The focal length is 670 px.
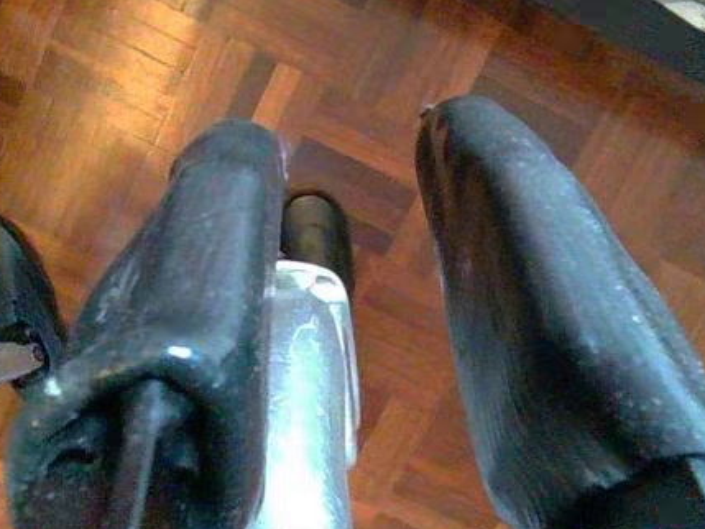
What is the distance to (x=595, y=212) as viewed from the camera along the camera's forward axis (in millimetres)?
68

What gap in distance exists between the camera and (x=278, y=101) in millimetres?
642

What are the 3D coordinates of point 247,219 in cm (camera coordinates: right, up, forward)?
(-1.1, 0.5, 6.7)

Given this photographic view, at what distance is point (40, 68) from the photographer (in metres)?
0.627

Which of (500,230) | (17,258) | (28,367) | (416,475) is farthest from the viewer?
(416,475)

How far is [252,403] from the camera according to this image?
0.066 meters

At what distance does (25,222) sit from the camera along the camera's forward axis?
2.164ft

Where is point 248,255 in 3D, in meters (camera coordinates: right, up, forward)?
(-0.010, 0.001, 0.064)

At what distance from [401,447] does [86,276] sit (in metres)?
0.384

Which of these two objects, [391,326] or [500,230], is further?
[391,326]

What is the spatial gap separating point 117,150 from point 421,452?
1.496 ft

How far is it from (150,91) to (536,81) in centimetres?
38.6

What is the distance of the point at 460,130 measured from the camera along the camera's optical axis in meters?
0.080

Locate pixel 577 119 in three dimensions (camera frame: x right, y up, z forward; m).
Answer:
(0.227, 0.147, 0.657)

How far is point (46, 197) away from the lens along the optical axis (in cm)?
65.5

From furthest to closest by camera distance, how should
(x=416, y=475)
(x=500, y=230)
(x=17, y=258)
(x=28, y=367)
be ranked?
(x=416, y=475) → (x=17, y=258) → (x=28, y=367) → (x=500, y=230)

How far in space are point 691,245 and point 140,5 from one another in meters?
0.617

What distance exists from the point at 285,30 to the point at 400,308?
306 mm

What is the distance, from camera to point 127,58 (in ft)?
2.062

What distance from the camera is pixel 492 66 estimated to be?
0.641 metres

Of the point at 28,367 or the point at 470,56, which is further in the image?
the point at 470,56

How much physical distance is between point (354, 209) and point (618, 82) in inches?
11.64
